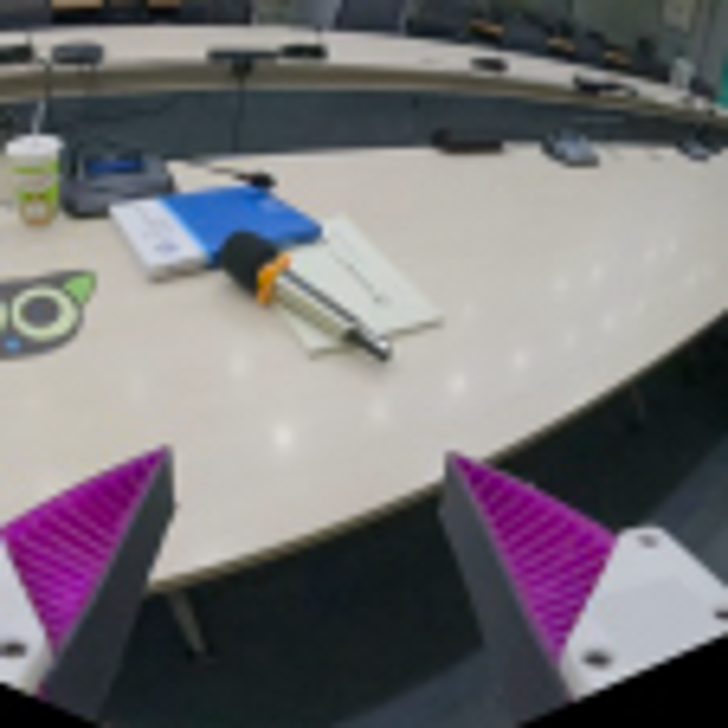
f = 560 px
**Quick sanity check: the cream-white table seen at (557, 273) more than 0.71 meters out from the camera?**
Yes.

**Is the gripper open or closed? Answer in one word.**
Open

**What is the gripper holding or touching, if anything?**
The gripper isn't holding or touching anything.

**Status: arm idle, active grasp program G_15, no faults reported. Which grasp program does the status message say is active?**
The active grasp program is G_15.

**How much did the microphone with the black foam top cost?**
Can't tell from the photo.

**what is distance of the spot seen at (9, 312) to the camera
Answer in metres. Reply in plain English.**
I'd say 0.61 meters.

